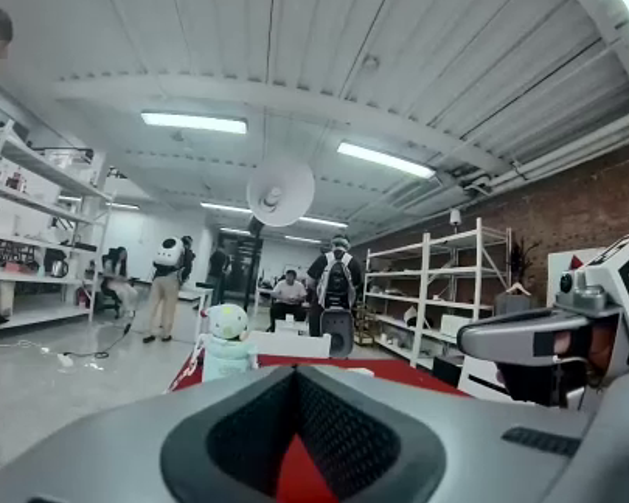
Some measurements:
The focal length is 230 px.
Calculate the distance from point <121, 283> to the cup at <229, 339>. approximately 4.13 meters
Estimate the camera's range to the cup at <229, 339>. approximately 0.32 meters
What is the depth value of point <121, 283>? approximately 3.11 meters
how far away is point <458, 194> from point <142, 221> approximately 6.33 meters
closer one? point <129, 311> / point <142, 221> point <129, 311>
